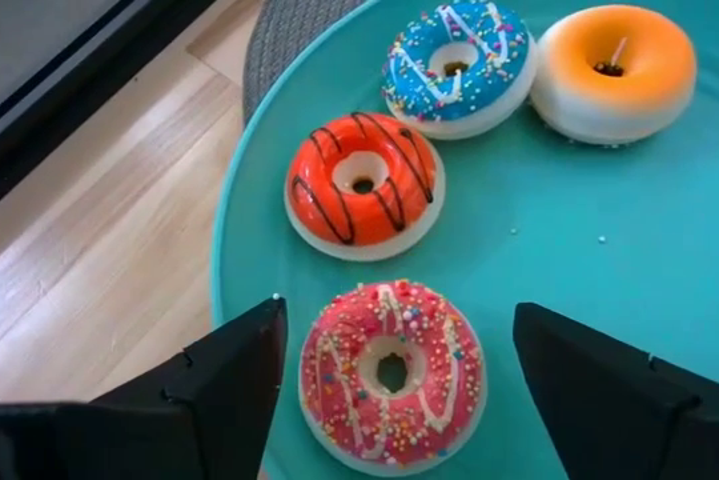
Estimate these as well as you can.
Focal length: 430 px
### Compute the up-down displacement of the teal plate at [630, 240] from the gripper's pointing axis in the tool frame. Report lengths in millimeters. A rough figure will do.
Up 12 mm

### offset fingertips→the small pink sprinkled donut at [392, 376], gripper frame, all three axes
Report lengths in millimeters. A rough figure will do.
Left 4 mm, down 18 mm and forward 1 mm

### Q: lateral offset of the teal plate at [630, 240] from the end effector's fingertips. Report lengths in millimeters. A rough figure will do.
Right 69 mm

